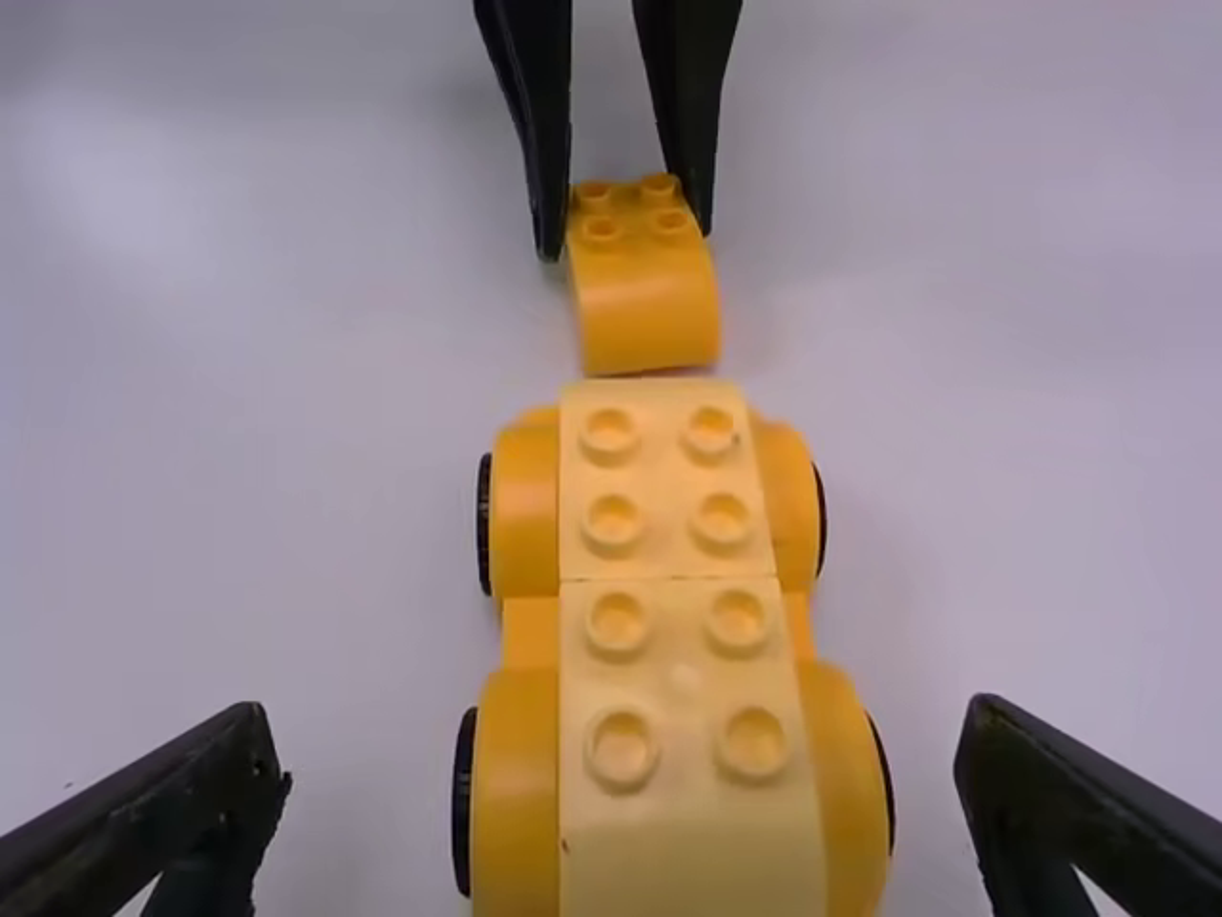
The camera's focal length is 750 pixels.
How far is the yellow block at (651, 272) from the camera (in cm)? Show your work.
Real span ≈ 3.2 cm
Edges: (572, 282), (712, 266)
Span in pixels = √((712 - 572)² + (282 - 266)²) = 141 px
Distance = focal length × real span / span in pixels = 750 × 3.2 / 141 = 17.0 cm
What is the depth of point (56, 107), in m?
0.241
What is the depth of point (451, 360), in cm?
18.3
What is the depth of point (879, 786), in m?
0.098
